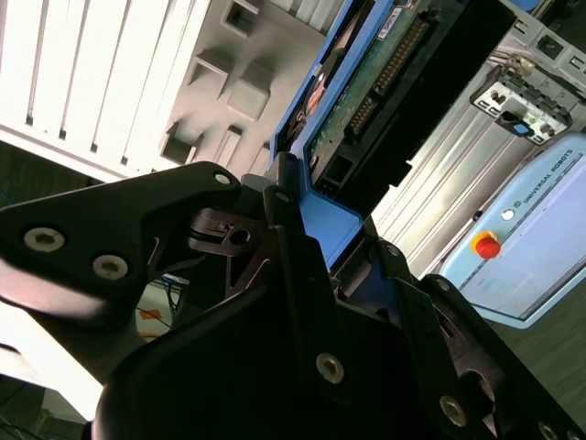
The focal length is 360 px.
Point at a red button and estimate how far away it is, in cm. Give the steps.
Location: (487, 247)
Edge pixels: (480, 256), (496, 240)
Apparent size = √((496 - 480)² + (256 - 240)²) = 23 px
Physical size ≈ 2.8 cm
Depth = focal length · physical size / apparent size = 360 · 2.8 / 23 = 43.8 cm
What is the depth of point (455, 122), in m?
0.456
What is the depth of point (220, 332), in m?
0.072
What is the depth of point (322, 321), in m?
0.077
